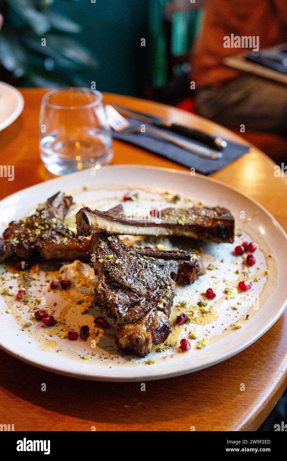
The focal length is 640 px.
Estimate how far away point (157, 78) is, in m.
1.432
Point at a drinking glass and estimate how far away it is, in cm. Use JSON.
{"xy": [74, 130], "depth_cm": 73.6}
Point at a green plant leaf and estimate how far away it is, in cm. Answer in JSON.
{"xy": [61, 49], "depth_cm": 118.1}
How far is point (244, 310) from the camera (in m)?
0.552
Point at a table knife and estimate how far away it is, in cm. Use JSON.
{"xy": [175, 128], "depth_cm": 79.9}
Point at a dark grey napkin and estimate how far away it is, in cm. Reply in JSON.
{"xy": [180, 152], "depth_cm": 76.4}
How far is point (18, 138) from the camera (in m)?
0.791
